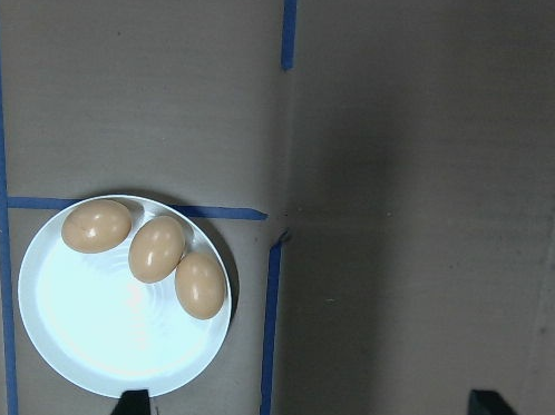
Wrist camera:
Would the plate at <116, 333> sit on the right once the photo is rotated through 180 degrees?
a: yes
b: no
Answer:
a
Is less or more of the plate at <116, 333> found on the photo's right half than on its left half?
a: more
b: less
Answer:
b
Would it be wrong to say the brown egg at <99, 224> is in the left half of the picture?
a: yes
b: no
Answer:
b
